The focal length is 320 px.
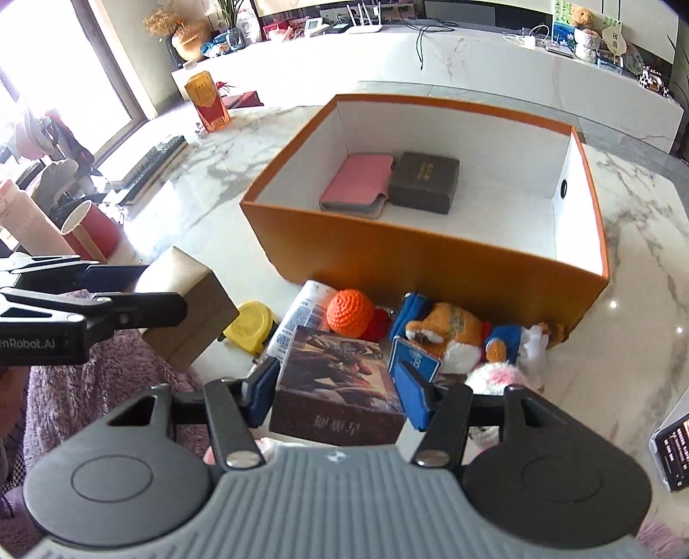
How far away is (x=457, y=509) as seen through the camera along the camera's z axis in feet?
0.136

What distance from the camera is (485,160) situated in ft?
1.136

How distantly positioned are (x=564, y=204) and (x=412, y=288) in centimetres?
22.1

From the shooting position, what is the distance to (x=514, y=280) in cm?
19.5

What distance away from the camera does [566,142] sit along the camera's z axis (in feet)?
0.877

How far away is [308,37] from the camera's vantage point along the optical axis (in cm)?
144.3

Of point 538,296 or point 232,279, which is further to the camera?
point 232,279

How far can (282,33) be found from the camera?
59.49 inches

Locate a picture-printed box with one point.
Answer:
[338,391]

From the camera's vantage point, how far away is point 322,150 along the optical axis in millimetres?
368

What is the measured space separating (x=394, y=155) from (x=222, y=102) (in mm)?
456

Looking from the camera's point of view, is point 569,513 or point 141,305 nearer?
point 569,513

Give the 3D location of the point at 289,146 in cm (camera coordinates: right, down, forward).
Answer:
(-5.2, -14.7, 30.9)

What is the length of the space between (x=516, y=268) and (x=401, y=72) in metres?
1.708

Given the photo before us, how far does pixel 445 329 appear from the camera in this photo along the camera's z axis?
0.224 meters

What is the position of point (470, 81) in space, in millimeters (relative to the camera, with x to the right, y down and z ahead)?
(674, -1068, 1307)

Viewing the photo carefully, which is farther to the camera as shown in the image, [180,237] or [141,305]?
[180,237]

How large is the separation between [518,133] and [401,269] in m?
0.229
